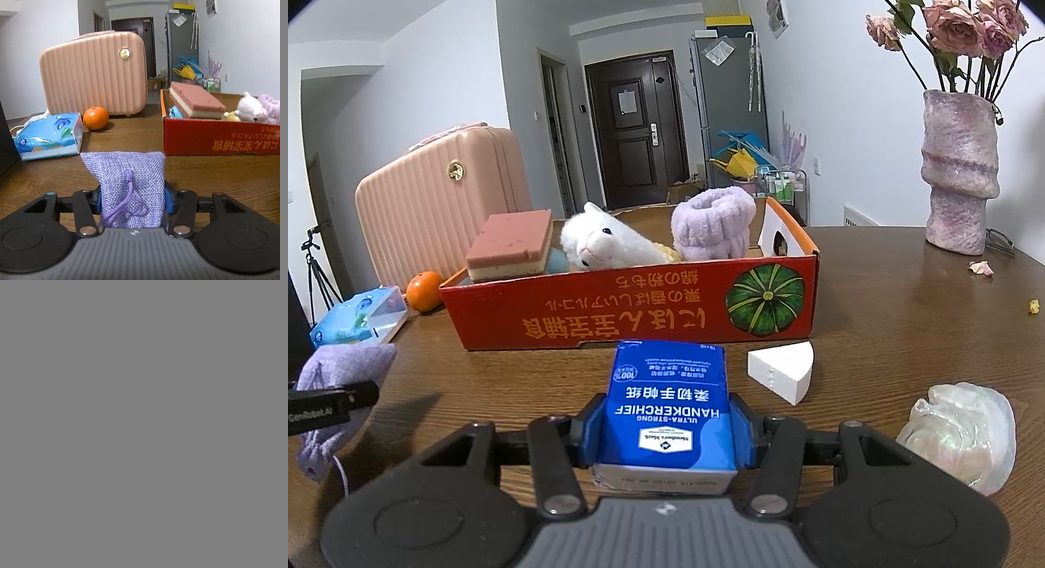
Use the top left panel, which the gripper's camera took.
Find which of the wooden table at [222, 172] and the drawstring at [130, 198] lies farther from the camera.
the wooden table

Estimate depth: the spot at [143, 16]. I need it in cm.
348.0 centimetres

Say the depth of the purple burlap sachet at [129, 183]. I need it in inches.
4.6 inches

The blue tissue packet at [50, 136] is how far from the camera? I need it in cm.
26.7 centimetres

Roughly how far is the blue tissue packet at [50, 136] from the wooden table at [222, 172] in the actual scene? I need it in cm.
30.6 centimetres

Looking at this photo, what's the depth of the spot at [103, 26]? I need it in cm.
317.2 centimetres

